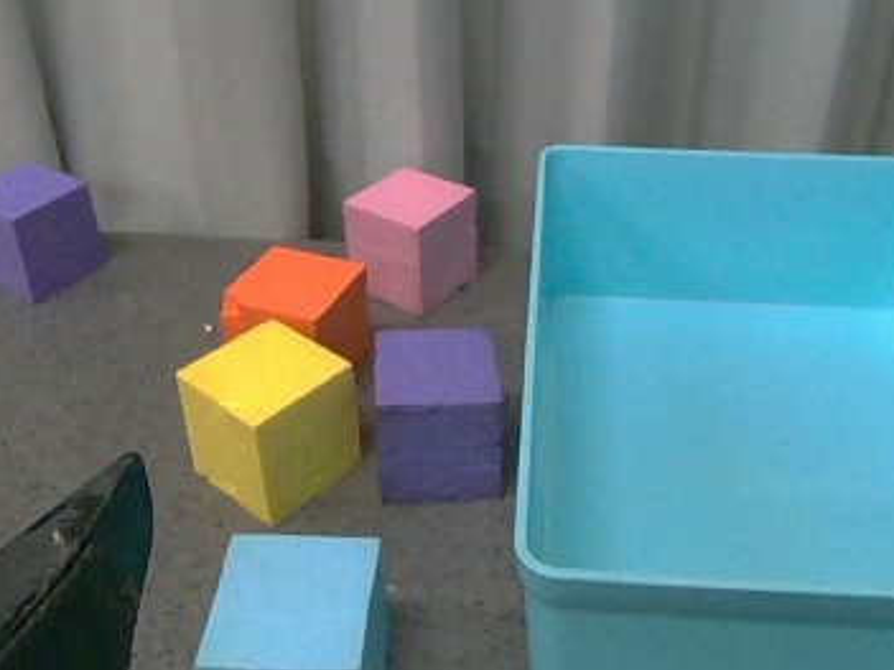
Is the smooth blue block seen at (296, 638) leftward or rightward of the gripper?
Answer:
Left, I think.
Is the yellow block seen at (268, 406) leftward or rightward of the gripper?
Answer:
Left, I think.
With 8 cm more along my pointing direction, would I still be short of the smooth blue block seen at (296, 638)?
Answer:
yep
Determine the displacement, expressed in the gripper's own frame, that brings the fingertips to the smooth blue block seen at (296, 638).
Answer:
It's 0.068 m left, 0.226 m down and 0.165 m forward.
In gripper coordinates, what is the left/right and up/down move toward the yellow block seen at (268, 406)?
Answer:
The in-plane displacement from the gripper axis to the yellow block seen at (268, 406) amounts to 0.097 m left and 0.216 m down.
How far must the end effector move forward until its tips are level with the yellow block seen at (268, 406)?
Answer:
0.282 m forward.
